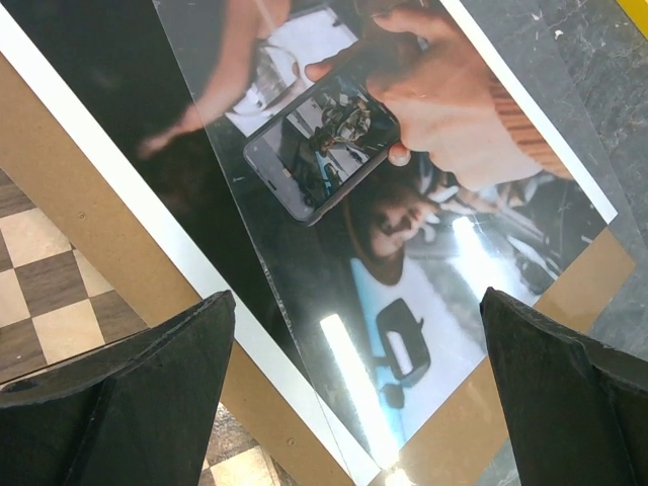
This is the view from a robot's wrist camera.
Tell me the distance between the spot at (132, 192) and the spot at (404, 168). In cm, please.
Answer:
17.8 cm
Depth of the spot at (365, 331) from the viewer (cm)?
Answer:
28.7 cm
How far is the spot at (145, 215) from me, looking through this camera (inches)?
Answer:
10.7 in
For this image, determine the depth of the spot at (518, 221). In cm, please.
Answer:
32.6 cm
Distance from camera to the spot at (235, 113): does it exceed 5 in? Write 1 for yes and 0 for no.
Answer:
1
